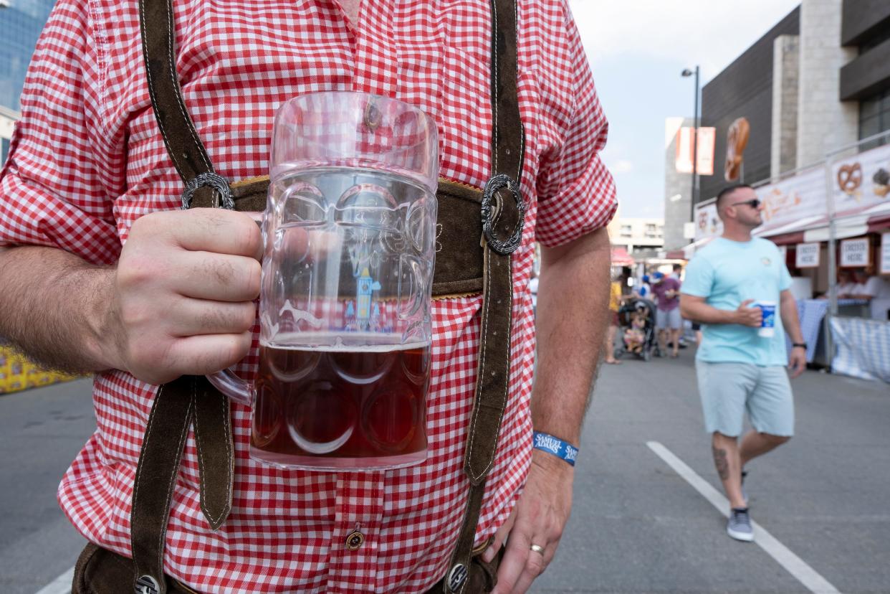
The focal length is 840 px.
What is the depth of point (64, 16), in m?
1.34
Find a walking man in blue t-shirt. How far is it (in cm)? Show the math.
Location: (742, 346)
Edge pixels: (739, 185), (749, 538)
Size in the image = √((749 - 739)² + (538 - 185)²) = 353 px
Actual size ≈ 177.0 cm
Depth = focal length × actual size / size in the image = 840 × 177.0 / 353 = 421.2 cm
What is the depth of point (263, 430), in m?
1.10
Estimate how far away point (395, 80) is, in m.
1.33
